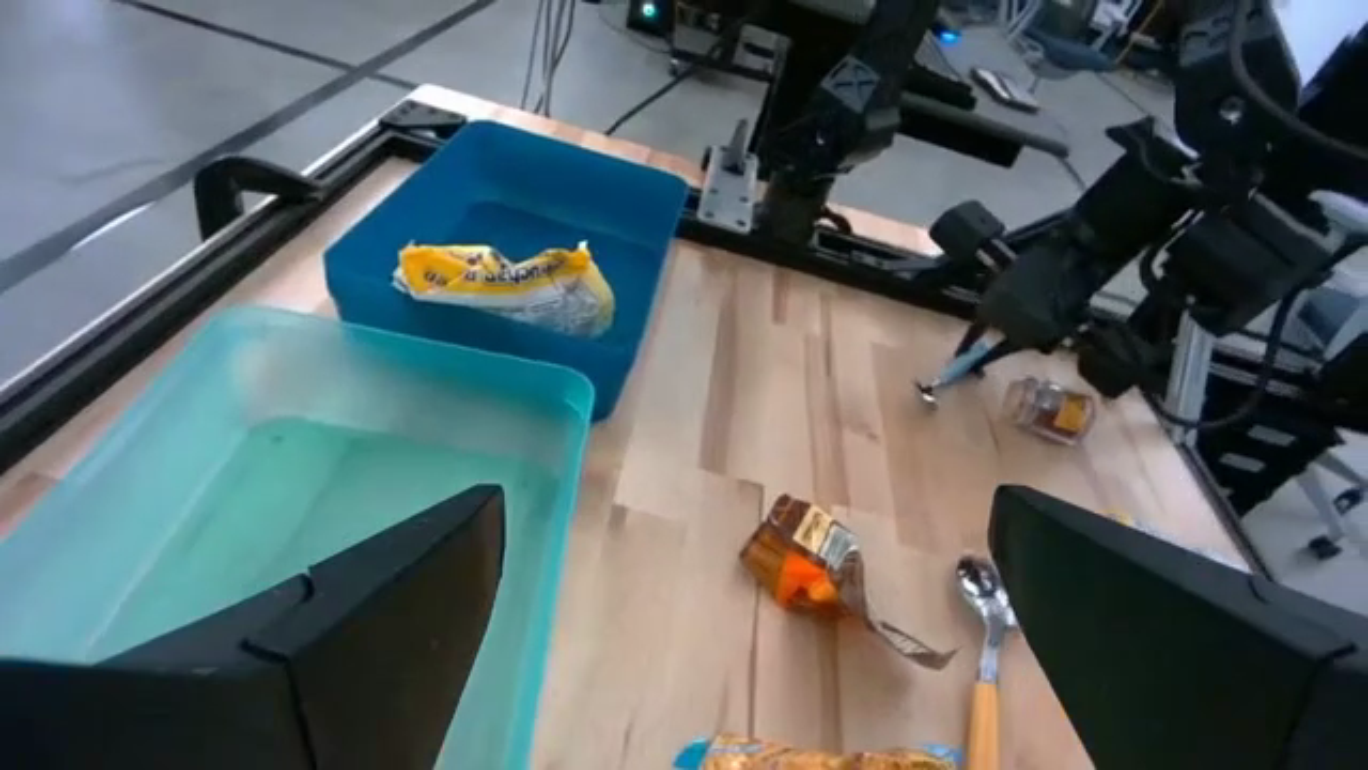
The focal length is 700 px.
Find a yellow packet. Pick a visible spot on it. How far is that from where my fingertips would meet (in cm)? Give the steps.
Where the fingertips would meet: at (754, 512), depth ≈ 11.0 cm
Yellow packet: at (548, 289), depth ≈ 39.3 cm
Ahead = object depth − fingertip depth = 39.3 − 11.0 = 28.3 cm
Right of the fingertips ≈ -9.1 cm
Down from the fingertips ≈ -7.7 cm
Straight-line distance = √(ahead² + right² + down²) = √(28.3² + (-9.1)² + (-7.7)²) = 30.7 cm
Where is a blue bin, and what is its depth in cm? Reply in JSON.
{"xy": [516, 191], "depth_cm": 60.2}
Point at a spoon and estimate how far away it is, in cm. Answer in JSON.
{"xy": [975, 574], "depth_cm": 41.2}
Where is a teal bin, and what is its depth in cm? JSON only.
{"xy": [315, 424], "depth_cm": 37.8}
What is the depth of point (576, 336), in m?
0.39
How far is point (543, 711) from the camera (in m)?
0.30
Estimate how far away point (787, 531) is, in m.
0.37
